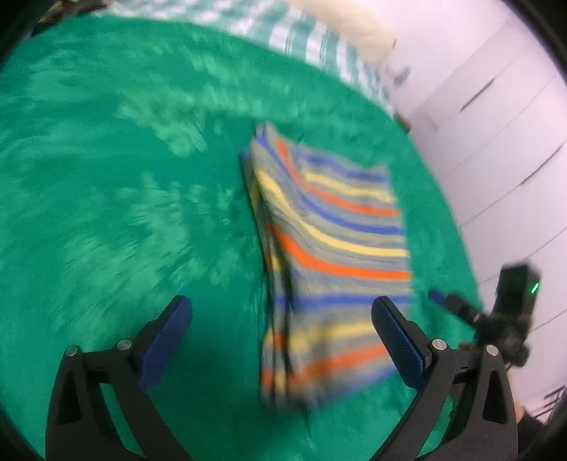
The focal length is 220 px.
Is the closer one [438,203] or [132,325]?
[132,325]

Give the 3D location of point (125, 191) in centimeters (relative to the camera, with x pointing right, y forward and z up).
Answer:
(-12.0, 13.6, 3.4)

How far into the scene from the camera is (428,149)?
53.15 inches

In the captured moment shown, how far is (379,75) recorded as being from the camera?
4.162ft

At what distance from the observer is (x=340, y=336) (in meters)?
0.15

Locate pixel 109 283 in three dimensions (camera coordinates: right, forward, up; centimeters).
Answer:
(-11.0, 10.7, -3.1)

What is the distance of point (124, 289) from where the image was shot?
0.11 m

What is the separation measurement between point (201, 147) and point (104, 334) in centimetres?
18.3

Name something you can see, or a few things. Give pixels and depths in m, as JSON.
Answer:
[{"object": "green bedspread", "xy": [106, 212], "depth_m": 0.122}, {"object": "striped garment", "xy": [333, 255], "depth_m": 0.197}]

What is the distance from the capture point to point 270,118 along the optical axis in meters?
0.28

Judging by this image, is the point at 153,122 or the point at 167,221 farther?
the point at 153,122

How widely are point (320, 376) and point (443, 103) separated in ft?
6.91

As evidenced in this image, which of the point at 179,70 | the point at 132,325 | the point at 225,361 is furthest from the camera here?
the point at 179,70

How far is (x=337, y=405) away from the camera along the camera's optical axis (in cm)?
14.0

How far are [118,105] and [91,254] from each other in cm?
17.4

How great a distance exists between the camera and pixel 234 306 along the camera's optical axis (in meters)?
0.15

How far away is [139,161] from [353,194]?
0.24 metres

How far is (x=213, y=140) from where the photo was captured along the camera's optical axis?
206 millimetres
